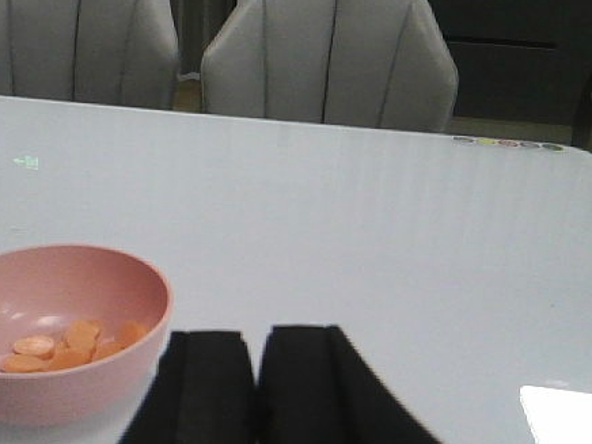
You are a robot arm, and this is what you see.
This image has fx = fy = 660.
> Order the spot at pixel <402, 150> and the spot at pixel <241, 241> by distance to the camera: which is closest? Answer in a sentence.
Out of the spot at pixel <402, 150> and the spot at pixel <241, 241>, closest to the camera is the spot at pixel <241, 241>.
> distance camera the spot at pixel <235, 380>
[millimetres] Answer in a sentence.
The distance between the lens and the spot at pixel <235, 380> is 100 mm.
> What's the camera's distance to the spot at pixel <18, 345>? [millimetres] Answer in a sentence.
The depth of the spot at pixel <18, 345> is 392 mm.
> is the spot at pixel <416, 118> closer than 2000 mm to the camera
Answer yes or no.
Yes
